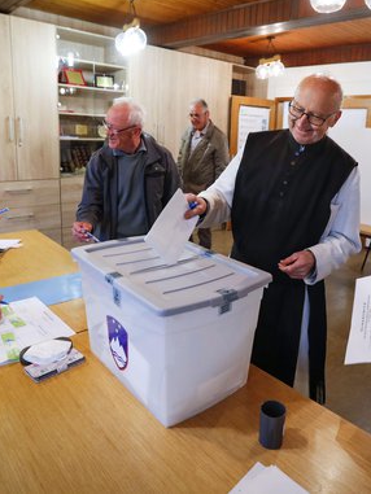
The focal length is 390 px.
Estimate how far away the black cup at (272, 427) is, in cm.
85.9
